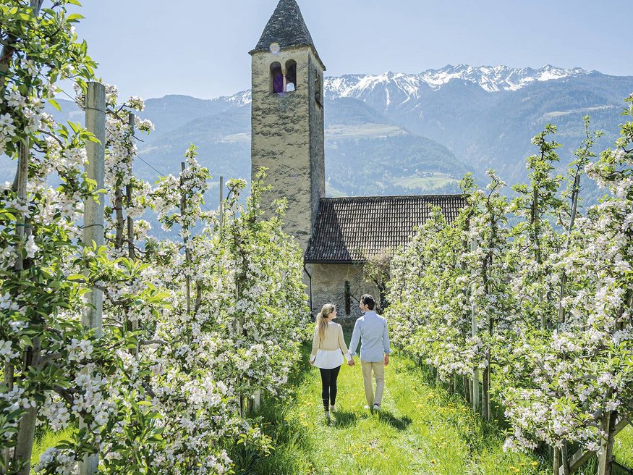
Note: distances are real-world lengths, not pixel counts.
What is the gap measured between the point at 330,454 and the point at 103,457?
4290 mm

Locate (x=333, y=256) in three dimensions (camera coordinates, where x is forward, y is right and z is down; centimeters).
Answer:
(2199, 81, 95)

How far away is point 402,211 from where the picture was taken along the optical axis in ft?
78.8

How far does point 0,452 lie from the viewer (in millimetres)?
2281

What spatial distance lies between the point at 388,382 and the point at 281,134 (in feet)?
53.1

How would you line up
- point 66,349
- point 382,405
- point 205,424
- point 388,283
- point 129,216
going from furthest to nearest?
point 388,283
point 382,405
point 129,216
point 205,424
point 66,349

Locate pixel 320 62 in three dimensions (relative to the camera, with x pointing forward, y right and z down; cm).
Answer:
(2603, 24, -1048)

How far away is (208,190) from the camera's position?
17.4 feet

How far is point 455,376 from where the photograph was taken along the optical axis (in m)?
8.93

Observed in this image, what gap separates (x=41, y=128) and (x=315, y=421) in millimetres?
6569

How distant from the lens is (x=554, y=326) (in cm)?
799

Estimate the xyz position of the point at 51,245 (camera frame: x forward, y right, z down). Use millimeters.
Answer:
(2425, -1523, 47)

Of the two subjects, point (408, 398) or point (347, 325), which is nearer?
point (408, 398)

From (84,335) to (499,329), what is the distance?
623 cm

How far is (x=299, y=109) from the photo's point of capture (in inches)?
913

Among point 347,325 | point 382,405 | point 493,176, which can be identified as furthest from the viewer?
point 347,325

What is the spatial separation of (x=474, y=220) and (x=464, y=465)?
3.56 m

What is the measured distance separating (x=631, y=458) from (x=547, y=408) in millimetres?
2503

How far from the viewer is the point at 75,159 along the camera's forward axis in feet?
8.53

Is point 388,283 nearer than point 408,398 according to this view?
No

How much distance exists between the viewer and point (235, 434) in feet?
15.4

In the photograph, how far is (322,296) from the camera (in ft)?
73.6

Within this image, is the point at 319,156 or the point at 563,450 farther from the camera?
the point at 319,156
